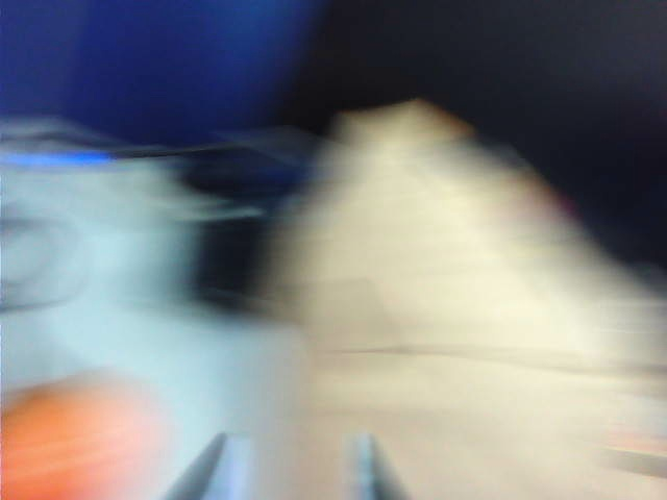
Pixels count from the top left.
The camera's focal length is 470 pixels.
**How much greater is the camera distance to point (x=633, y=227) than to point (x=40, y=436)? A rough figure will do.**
0.50 meters

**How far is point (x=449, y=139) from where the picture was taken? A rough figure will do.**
0.53 meters

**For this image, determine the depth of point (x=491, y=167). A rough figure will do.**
0.57 meters

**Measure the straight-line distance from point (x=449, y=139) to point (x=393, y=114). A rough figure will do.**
0.08 meters

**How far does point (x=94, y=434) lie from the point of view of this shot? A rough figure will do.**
0.21 meters

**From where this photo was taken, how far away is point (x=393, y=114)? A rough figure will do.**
0.49 meters

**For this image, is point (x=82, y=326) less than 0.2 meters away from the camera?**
No

